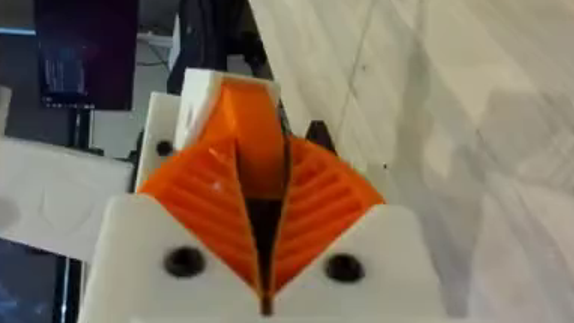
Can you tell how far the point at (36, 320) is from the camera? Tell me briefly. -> About 225.4 centimeters from the camera.
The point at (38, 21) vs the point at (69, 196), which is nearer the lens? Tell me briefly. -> That's the point at (69, 196).
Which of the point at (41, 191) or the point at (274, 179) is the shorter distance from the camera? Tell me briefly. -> The point at (274, 179), by the look of it.
